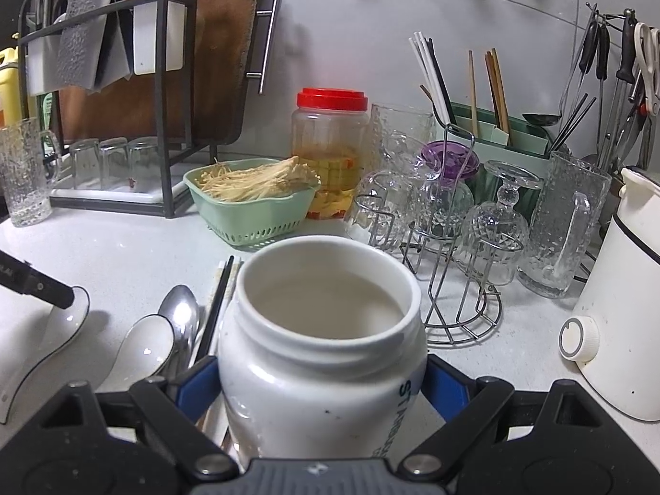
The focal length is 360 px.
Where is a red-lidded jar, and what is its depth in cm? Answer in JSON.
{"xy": [330, 120], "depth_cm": 39.9}
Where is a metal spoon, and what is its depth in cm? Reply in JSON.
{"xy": [179, 305], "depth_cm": 26.0}
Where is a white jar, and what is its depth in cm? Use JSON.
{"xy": [322, 349], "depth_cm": 8.7}
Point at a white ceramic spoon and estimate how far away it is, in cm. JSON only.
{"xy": [146, 347], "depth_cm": 22.1}
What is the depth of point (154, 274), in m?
0.327
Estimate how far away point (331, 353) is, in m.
0.087
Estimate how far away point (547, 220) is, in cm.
31.6
